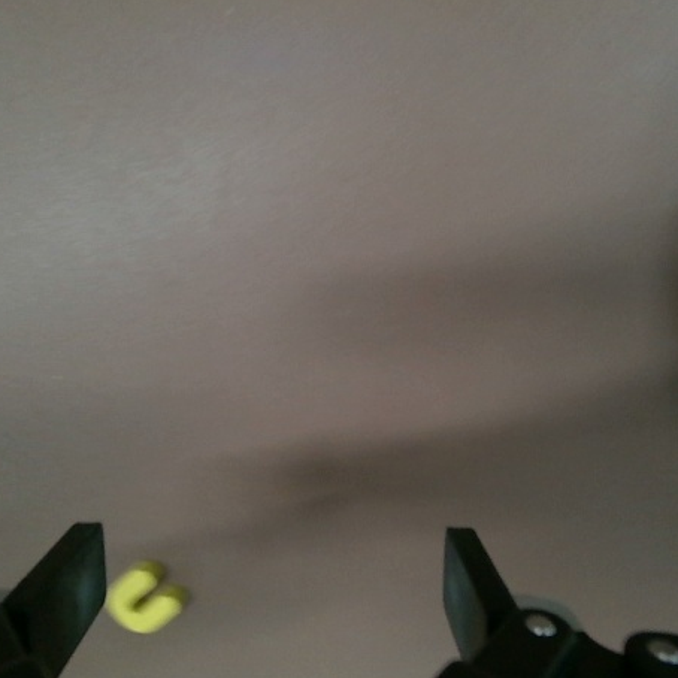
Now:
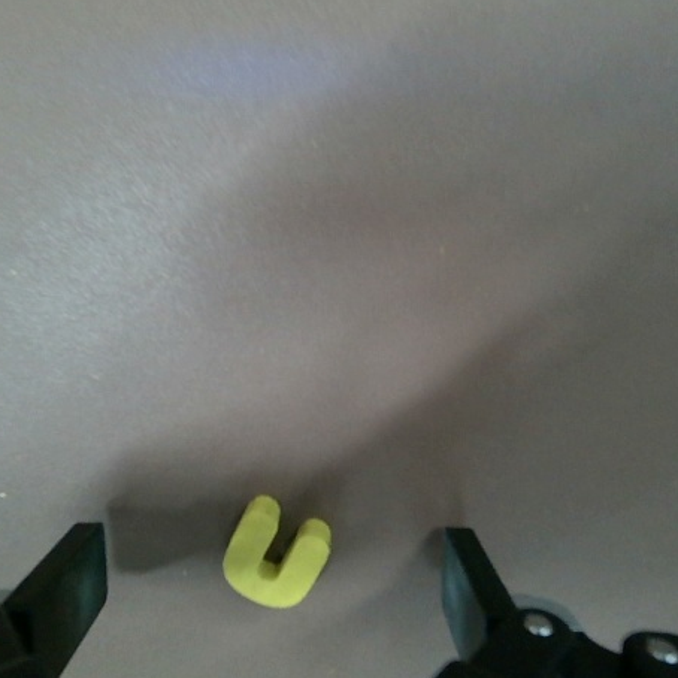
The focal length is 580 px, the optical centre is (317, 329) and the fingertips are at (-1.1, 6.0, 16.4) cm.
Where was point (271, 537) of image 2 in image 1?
[141, 588]
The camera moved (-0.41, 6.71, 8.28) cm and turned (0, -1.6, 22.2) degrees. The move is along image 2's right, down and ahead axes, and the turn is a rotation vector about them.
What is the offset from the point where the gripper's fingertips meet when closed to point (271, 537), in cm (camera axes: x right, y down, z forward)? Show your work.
Match in image 1: (141, 588)
Lens distortion: small
Corrected for the turn = (141, 588) rotated by (0, 1.6, -22.2) degrees = (268, 631)
Disparity in y = 631 - 537 = 94 px
Pixels from centre = 631 - 329 = 302 px
Depth = (focal length * move down - pixels from centre * move ahead) / disparity = (580 * 6.71 - 302 * 8.28) / 94 = (3891.8 - 2500.56) / 94 = 1391.24 / 94 = 14.8 cm
Right of the camera = (x - centre x) * depth / focal length = (271 - 317) * 14.8 / 580 = -1.2 cm
Down from the camera = (y - centre y) * depth / focal length = (537 - 329) * 14.8 / 580 = 5.3 cm
From the fingertips = (right, down, depth) - fingertips = (-1.2, 5.3, 14.8) - (-1.1, 6.0, 16.4) = (-0.1, -0.7, -1.6) cm
Between the fingers? yes
